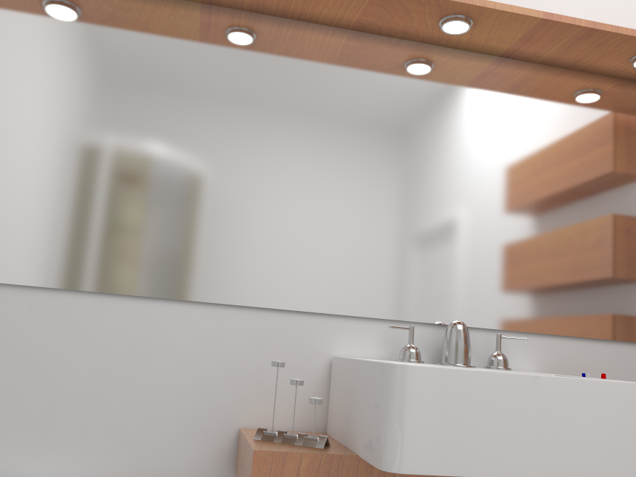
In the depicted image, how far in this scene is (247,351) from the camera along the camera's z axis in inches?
71.0

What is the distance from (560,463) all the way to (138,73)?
1486mm

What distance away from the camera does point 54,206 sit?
1.75m

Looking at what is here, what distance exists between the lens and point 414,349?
5.93 feet

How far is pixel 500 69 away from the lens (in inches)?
82.6

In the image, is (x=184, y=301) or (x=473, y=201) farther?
(x=473, y=201)

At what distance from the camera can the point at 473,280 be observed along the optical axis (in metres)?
1.97

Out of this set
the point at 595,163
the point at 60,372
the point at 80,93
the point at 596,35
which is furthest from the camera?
the point at 595,163

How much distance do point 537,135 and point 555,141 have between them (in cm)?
7

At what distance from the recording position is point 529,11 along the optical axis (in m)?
1.84

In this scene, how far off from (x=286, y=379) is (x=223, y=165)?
2.09 ft

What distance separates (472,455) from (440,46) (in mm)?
1297

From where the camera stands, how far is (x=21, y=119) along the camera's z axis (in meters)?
1.76

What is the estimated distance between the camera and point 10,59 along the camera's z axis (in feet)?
5.85

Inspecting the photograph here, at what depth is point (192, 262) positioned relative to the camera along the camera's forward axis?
180cm

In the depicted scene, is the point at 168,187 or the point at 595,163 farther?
the point at 595,163

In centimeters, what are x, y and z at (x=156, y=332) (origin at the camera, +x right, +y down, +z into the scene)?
(-44, 26, 176)

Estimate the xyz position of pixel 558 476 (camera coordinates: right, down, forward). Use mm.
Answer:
(510, 505, 1361)

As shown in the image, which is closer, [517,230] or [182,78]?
[182,78]

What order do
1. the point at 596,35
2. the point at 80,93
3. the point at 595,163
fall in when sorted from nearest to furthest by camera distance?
the point at 80,93 < the point at 596,35 < the point at 595,163

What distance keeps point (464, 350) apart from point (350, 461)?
52cm

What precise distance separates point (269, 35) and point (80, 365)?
3.60ft

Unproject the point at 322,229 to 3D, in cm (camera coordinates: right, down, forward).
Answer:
(1, -3, 189)
